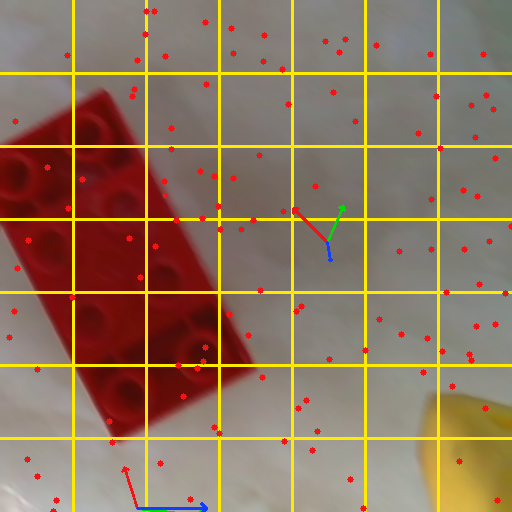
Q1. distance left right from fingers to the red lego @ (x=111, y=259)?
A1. left by 18 mm

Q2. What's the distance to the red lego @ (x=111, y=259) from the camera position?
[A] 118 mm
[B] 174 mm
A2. A

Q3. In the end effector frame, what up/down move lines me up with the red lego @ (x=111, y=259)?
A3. up by 10 mm

